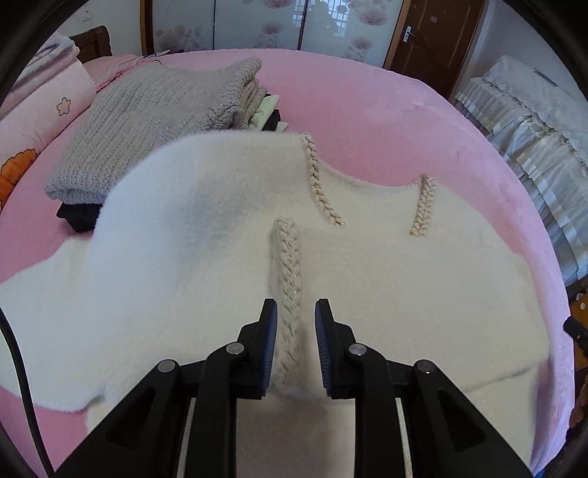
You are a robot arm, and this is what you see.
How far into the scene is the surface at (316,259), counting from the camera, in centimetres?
18.9 centimetres
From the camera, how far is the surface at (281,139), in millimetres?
196 millimetres
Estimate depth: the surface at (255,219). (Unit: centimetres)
18.8 centimetres
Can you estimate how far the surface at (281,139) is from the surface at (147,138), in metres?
0.141 metres
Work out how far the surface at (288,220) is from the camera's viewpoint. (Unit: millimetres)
179 millimetres
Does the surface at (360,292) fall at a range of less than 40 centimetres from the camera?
yes
